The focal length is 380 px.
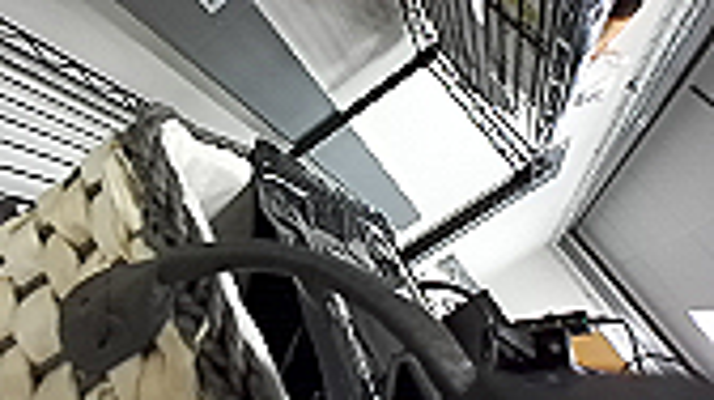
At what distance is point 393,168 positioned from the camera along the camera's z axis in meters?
1.199

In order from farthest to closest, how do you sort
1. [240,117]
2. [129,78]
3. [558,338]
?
[240,117]
[129,78]
[558,338]

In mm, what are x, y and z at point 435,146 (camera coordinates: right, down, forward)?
(264, -201, 1202)

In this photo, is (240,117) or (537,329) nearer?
(537,329)

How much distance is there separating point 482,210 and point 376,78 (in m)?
0.401

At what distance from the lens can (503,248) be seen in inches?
121.84

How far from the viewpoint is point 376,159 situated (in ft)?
3.292

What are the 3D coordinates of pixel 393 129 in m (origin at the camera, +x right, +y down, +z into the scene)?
(0.110, -0.216, 1.019)

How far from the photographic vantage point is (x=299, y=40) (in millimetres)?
686

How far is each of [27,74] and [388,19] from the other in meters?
0.593

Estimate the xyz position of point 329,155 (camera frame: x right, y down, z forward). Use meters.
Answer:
(-0.053, -0.129, 0.886)

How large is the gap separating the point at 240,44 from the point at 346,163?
16.54 inches

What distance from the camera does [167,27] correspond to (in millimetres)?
520

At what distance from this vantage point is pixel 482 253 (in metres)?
2.882

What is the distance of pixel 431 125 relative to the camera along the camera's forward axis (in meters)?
1.091

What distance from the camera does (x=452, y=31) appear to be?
0.591 meters

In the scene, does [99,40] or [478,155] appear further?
[478,155]

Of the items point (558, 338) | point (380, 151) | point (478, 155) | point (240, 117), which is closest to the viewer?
point (558, 338)

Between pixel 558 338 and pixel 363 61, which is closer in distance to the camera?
pixel 558 338

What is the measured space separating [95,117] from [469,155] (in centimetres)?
113.2

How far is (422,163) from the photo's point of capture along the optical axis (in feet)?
4.130

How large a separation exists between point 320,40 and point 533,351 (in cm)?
61.2

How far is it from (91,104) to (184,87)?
14.7 cm
